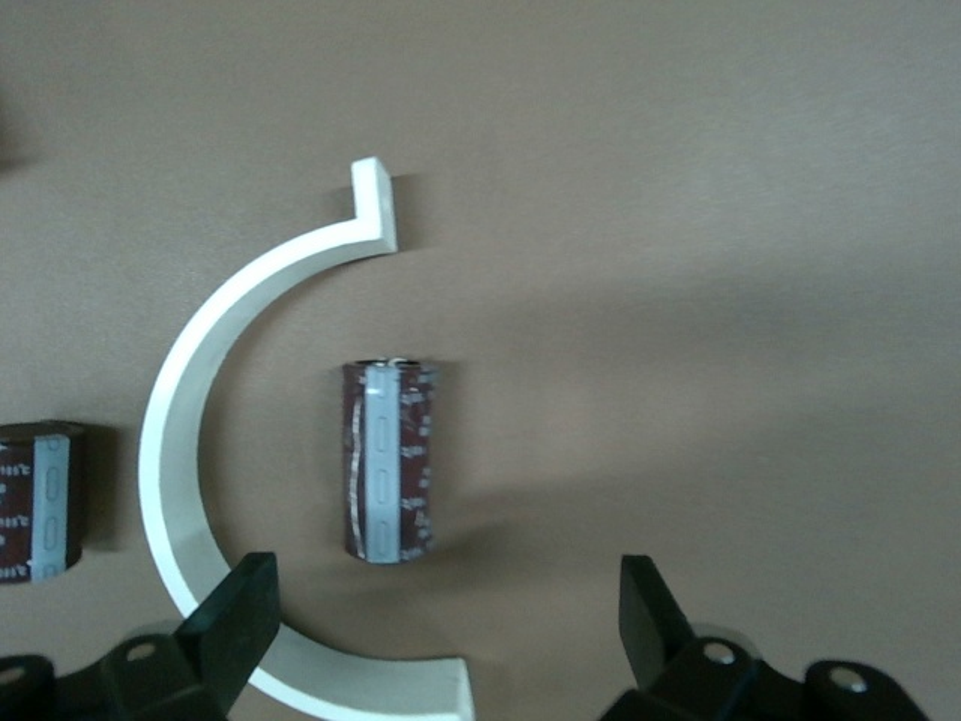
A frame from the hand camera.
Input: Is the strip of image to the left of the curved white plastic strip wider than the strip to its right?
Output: No
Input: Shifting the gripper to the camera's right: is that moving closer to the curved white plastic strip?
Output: No
